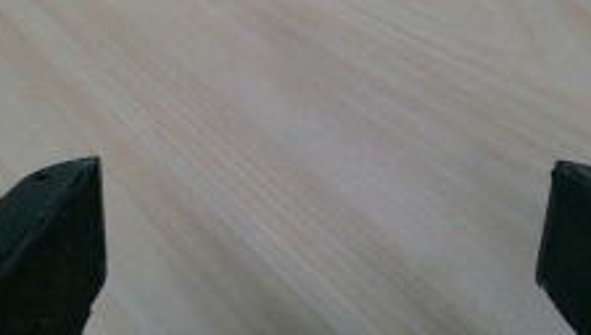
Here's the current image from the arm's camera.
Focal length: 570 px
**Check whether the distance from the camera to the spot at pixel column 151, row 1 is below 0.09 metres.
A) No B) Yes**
A

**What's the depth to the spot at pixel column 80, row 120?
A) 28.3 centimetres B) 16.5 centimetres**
B

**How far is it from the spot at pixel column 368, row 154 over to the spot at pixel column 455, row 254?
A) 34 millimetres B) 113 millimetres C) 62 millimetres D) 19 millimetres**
A

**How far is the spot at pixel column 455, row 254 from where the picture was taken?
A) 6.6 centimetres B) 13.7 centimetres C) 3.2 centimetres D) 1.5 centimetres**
B

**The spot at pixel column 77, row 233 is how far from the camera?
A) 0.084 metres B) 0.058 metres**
A

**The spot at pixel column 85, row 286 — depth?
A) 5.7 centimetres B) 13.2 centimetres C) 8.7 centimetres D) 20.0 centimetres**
C

